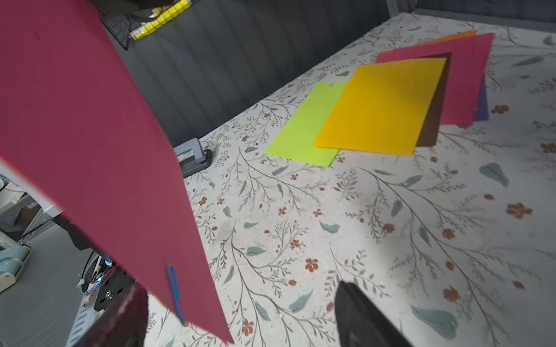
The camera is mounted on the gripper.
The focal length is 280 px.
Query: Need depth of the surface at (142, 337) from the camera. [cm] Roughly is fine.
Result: 9 centimetres
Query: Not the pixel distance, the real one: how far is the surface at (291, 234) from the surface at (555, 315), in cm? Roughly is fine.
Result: 23 centimetres
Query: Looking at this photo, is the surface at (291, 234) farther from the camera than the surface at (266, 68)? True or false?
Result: False
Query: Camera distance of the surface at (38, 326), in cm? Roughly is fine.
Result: 48 centimetres
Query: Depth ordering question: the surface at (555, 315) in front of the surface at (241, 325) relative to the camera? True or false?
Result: True
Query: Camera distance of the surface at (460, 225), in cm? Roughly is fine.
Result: 30 centimetres
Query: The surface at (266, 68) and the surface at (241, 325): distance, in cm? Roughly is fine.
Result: 57 centimetres
